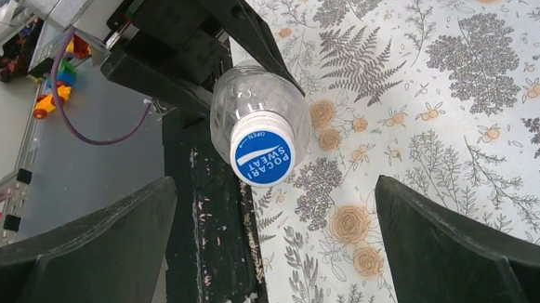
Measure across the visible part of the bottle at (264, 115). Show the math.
True span: about 6.2 cm
Opposite edges: (223, 157), (294, 86)
Apparent span = sqrt((294 - 223)^2 + (157 - 86)^2) = 100 px
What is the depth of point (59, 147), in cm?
77.2
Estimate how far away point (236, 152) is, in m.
0.159
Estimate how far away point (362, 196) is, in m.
0.383
